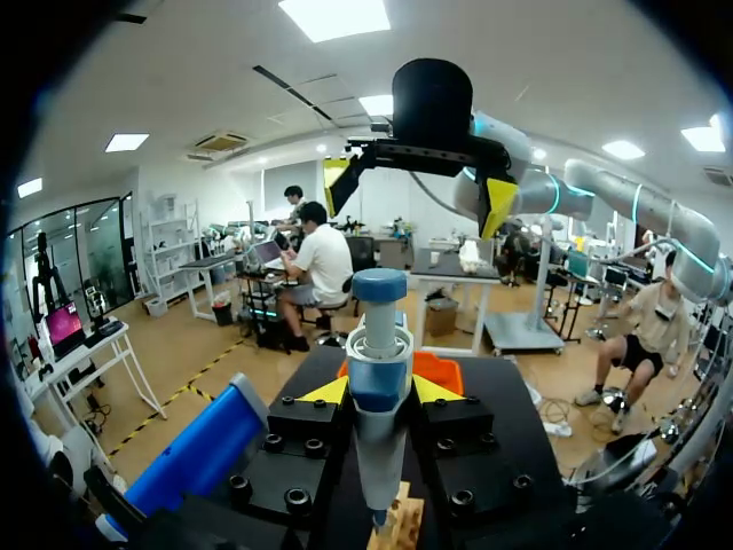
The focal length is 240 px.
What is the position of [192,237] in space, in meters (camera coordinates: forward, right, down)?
(3.706, -3.629, -0.956)

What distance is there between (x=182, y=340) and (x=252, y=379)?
4.376ft

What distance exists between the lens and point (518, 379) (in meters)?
0.60

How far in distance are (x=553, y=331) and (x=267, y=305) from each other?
10.601 ft

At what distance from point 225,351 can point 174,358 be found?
0.63m

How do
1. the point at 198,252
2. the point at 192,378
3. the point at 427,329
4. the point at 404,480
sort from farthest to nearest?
1. the point at 198,252
2. the point at 427,329
3. the point at 192,378
4. the point at 404,480

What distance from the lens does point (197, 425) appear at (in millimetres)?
172

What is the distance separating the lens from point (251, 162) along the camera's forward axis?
13.953 ft

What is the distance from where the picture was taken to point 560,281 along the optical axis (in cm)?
246.3

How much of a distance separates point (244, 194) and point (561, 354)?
270.48 inches

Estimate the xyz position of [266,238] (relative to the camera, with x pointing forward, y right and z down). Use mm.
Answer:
(2973, -1487, -634)

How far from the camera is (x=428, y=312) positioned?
2441mm

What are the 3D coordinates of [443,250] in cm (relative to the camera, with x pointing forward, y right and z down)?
(276.1, 77.5, -42.1)

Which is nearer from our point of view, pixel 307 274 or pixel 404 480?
pixel 404 480

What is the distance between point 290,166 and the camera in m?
5.20

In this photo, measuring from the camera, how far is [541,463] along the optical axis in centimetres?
31.9

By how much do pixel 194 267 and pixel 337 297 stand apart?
1.96 m

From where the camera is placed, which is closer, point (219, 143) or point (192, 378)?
point (192, 378)

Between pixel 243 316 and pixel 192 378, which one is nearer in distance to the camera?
pixel 192 378

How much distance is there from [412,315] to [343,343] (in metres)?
0.98

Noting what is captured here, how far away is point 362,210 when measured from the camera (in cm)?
515.6

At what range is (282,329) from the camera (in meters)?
2.37

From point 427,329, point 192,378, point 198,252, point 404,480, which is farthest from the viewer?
point 198,252
